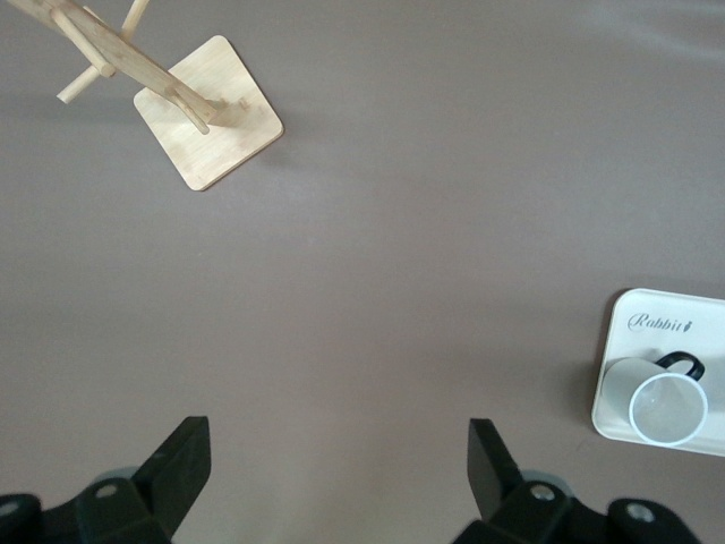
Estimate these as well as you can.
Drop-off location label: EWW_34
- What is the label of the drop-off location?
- EWW_34
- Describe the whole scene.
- A camera looks down on a mostly empty greyish-brown surface, with a light wooden peg stand at the upper left. At the right edge, a white mug lies on its side on a white tray with dark lettering. Two black gripper fingers reach in from the bottom edge.
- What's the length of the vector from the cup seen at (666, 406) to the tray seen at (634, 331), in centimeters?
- The cup seen at (666, 406) and the tray seen at (634, 331) sit about 10.8 cm from each other.
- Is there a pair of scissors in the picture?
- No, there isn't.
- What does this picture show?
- It shows a white mug with a dark handle on a white tray and a wooden stand with pegs, seen from above on a plain greyish surface with two black gripper fingers at the bottom.
